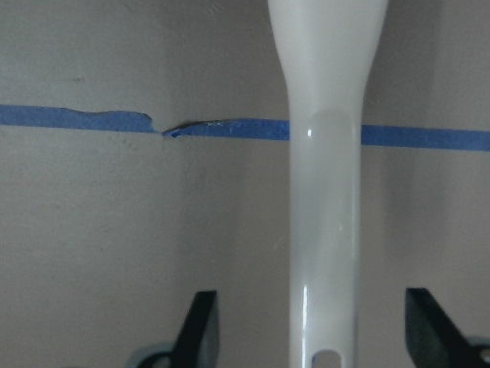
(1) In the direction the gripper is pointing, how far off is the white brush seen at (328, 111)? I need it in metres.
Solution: 0.021
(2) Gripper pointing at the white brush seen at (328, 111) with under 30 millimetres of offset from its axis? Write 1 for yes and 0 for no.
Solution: 0
